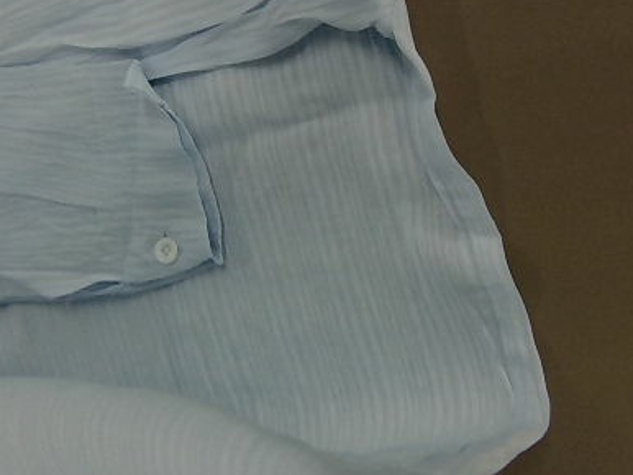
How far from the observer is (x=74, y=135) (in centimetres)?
37.0

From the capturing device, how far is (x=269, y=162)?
34.2 centimetres

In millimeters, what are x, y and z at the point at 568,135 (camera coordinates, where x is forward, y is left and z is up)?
(299, -100, 41)

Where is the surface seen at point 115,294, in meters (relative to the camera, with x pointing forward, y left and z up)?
(0.384, 0.101, -0.028)

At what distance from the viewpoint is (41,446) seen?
9.74 inches

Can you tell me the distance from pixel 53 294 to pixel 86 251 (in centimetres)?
3.2

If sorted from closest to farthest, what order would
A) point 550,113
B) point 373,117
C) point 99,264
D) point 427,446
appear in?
point 550,113 → point 373,117 → point 427,446 → point 99,264

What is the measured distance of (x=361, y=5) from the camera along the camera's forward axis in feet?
1.023

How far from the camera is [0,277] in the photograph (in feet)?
1.324

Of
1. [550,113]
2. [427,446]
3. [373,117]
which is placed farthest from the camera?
[427,446]

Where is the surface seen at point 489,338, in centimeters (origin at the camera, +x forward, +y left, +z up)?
(33.0, -7.4, -4.3)

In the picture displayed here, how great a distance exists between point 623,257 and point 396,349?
104 mm

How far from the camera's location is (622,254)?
30.4 centimetres

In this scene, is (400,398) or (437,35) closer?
(437,35)

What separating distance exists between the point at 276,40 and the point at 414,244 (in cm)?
10.8

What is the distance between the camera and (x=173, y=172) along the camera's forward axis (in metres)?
0.358

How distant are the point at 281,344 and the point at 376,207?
0.082 metres

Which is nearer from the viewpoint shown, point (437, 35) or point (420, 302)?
point (437, 35)

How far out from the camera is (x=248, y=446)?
0.203m

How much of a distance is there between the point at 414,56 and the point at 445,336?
4.80 inches

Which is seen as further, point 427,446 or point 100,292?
point 100,292

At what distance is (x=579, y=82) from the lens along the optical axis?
293 millimetres

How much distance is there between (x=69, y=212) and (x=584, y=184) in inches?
9.67
